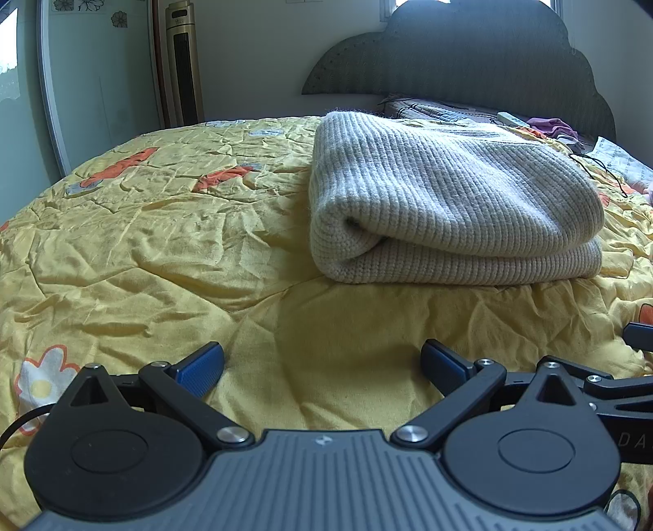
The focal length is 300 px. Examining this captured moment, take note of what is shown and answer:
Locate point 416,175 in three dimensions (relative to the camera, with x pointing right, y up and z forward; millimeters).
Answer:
(58, 60, 179)

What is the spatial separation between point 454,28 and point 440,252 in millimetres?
1560

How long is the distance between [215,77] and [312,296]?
4.843ft

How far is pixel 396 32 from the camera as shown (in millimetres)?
1077

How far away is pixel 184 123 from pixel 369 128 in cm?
128.9

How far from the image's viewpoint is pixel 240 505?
40 mm

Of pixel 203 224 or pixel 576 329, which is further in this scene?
pixel 203 224

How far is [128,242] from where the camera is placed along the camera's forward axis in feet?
0.761

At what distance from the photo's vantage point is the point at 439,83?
3.992 ft

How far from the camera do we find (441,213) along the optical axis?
0.156m

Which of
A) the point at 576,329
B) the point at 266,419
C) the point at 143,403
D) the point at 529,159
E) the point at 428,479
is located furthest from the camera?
the point at 529,159

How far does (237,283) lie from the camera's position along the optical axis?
0.605ft

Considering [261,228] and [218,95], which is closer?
[261,228]

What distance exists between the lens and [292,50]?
1149 mm

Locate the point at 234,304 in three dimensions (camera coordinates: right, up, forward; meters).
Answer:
(-0.052, -0.019, 0.172)

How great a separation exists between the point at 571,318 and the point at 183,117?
1.465 meters

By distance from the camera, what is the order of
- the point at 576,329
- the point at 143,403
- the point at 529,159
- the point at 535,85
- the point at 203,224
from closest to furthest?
the point at 143,403 < the point at 576,329 < the point at 529,159 < the point at 203,224 < the point at 535,85

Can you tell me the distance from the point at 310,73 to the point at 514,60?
1.097 meters

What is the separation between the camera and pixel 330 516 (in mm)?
38

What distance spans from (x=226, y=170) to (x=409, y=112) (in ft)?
2.858

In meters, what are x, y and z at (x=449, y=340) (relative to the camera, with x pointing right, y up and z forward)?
(0.068, -0.037, 0.151)

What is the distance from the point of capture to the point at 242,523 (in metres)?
0.035

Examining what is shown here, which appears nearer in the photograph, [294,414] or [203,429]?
[203,429]
